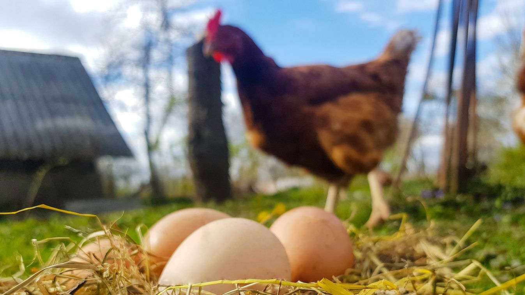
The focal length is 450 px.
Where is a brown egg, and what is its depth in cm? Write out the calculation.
Pixel: (175, 232)
Edges: (149, 252), (213, 209)
Span in pixels = sqrt((213 - 149)^2 + (252 - 209)^2) = 77 px
Physical span: about 4.6 cm
Depth = focal length * physical span / span in pixels = 450 * 4.6 / 77 = 26.9 cm
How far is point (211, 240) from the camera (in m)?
0.233
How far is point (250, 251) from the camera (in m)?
0.229
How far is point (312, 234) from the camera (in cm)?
26.7
